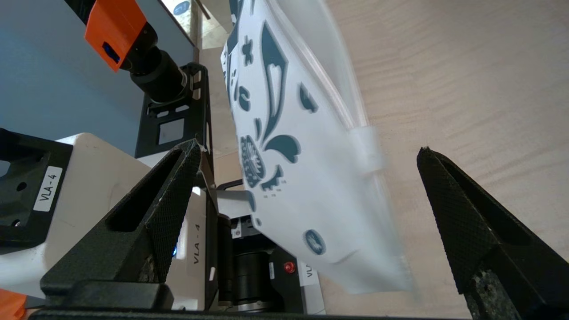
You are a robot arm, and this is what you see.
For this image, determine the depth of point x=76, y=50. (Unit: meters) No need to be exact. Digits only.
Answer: 0.89
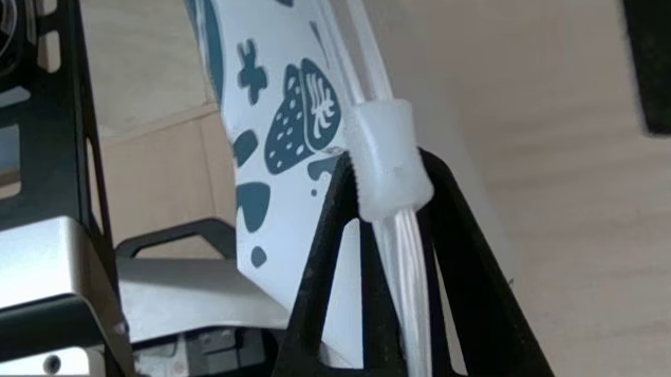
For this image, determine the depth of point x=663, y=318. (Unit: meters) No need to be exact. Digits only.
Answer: 0.20
